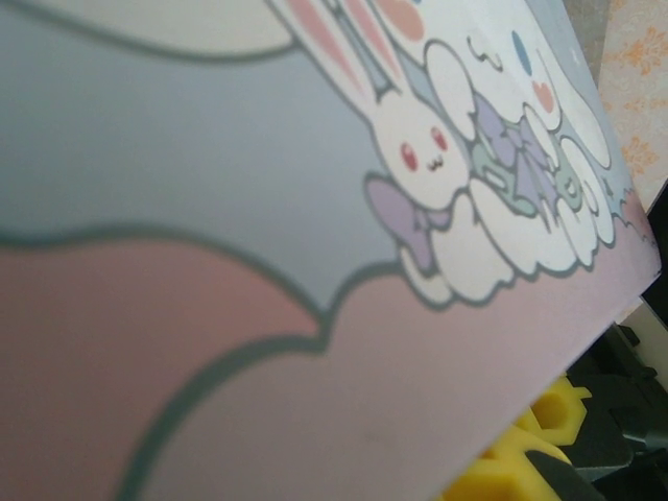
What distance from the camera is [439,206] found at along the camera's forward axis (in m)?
0.061

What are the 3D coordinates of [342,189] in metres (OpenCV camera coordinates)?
(0.002, -0.008, 0.052)

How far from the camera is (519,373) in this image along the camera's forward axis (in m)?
0.066

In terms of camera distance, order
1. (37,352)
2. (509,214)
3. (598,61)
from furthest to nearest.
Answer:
(598,61) → (509,214) → (37,352)

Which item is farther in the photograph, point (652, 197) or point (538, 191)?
point (652, 197)

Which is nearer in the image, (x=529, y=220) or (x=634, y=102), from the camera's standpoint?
(x=529, y=220)

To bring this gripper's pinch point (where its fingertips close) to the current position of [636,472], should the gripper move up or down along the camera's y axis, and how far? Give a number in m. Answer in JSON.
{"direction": "down", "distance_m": 0.032}

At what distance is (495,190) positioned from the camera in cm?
7.1

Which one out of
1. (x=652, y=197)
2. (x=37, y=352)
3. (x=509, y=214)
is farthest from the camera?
(x=652, y=197)

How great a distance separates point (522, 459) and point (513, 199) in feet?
0.141

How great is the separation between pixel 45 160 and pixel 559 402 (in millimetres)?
127

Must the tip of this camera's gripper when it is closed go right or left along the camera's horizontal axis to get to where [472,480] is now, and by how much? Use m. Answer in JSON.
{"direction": "right", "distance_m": 0.018}

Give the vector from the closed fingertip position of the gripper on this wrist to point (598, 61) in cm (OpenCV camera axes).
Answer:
(33.8, -27.4, 41.7)

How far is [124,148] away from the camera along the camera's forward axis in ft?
0.125

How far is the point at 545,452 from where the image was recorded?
0.202 feet

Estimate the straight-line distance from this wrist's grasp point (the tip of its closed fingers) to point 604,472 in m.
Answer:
0.073

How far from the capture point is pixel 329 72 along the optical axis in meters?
0.054

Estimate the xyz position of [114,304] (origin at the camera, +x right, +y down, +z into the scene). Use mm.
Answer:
(-19, 5, 35)

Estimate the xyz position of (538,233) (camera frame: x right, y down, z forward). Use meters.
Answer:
(0.040, -0.003, 0.078)

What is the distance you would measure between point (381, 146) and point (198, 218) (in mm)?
28

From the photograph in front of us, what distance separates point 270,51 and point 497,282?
48mm

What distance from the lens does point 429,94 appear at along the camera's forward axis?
66 millimetres

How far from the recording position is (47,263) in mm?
33

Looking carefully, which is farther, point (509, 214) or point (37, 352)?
point (509, 214)

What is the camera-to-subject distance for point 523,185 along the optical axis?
0.256 ft
